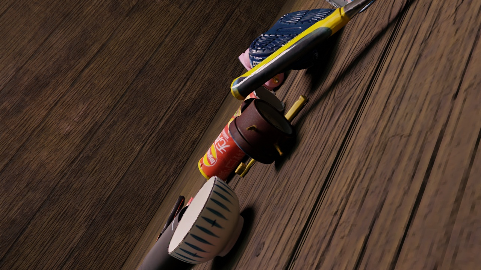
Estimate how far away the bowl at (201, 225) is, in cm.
45.8
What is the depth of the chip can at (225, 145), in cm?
67.8
